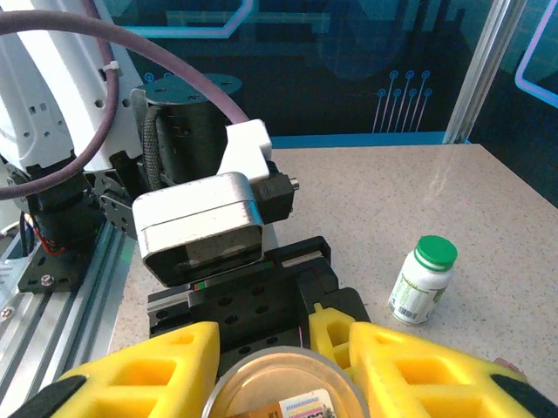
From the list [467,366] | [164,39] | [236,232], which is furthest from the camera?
[164,39]

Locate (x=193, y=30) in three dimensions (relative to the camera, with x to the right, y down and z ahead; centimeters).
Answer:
(-15.7, -33.2, 61.5)

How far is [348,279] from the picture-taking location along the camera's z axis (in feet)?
1.482

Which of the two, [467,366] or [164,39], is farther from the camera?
[164,39]

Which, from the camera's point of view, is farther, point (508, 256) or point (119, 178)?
point (508, 256)

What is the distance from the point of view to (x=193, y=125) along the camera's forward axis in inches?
7.20

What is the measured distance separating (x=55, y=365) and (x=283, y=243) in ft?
0.990

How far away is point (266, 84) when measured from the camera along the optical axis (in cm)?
69.9

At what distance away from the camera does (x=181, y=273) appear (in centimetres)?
13.0

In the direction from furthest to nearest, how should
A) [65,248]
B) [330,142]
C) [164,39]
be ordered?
1. [330,142]
2. [164,39]
3. [65,248]

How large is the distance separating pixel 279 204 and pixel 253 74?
614mm

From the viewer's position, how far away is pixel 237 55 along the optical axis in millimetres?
654

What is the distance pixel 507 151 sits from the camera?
27.45 inches

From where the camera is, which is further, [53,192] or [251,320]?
[53,192]

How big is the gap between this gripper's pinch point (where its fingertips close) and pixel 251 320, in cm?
8.6

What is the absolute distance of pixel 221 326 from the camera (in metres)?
0.170

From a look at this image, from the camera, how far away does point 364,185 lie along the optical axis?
621 mm

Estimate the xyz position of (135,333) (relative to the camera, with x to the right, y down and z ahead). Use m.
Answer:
(-0.160, 0.135, 0.376)

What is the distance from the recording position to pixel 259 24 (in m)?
0.625

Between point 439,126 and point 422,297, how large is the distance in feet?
1.970

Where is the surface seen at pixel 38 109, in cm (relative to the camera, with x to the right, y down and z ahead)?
(-23.7, -10.2, 33.2)

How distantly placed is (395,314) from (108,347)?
0.325 metres

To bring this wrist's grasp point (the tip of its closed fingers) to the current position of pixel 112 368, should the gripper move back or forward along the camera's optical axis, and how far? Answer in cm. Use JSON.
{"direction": "back", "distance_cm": 2.8}

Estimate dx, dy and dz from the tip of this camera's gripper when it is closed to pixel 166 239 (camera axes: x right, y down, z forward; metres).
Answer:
(-0.038, -0.026, 0.016)

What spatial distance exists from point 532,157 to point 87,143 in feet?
2.411

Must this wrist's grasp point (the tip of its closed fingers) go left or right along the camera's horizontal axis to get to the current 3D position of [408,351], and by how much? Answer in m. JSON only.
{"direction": "right", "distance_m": 0.026}

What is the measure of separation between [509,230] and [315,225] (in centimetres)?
31.4
